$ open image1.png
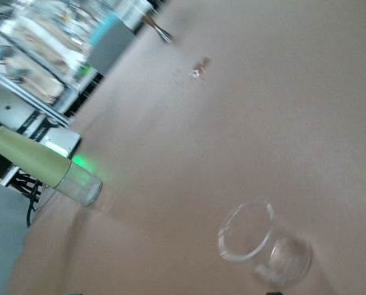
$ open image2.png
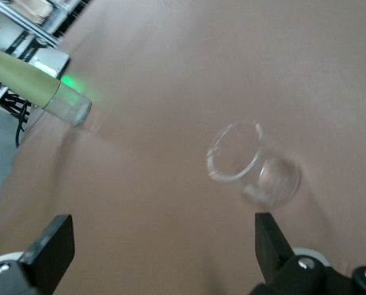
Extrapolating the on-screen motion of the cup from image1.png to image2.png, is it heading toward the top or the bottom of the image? the top
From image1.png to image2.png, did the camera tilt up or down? down
